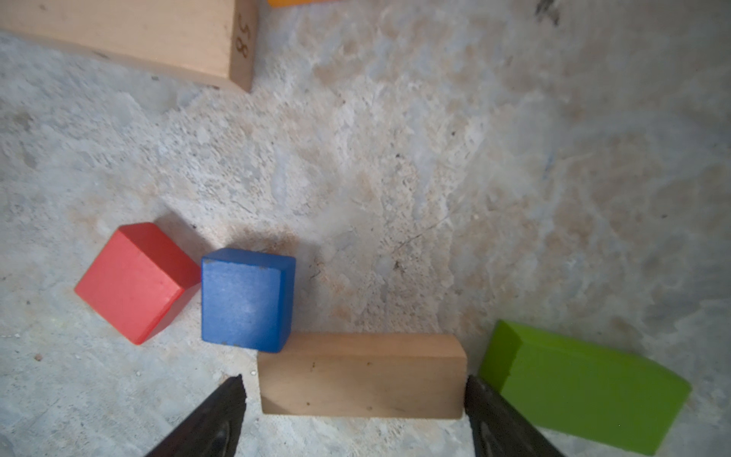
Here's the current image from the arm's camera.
Suppose someone at the camera is told the green brick at x=585, y=385 is rightward of the tan bar at x=362, y=376. Were they told the truth?
(1) yes
(2) no
Answer: 1
If you subtract the horizontal image position of the blue cube at x=246, y=298 from that of the red cube at x=134, y=281, measured from the left edge, is the result positive?
(1) yes
(2) no
Answer: 2
If this photo were flipped left to right, would the green brick at x=585, y=385 appear to the left or right of the tan bar at x=362, y=376?
(1) left
(2) right
Answer: 1
To carry the red cube at x=134, y=281 over to the blue cube at x=246, y=298, should the arm head toward the right side of the frame?
(1) yes
(2) no
Answer: 1
Reading the image from its top edge downward, does the red cube at x=134, y=281 come before the tan bar at x=362, y=376?
(1) no
(2) yes
Answer: 2
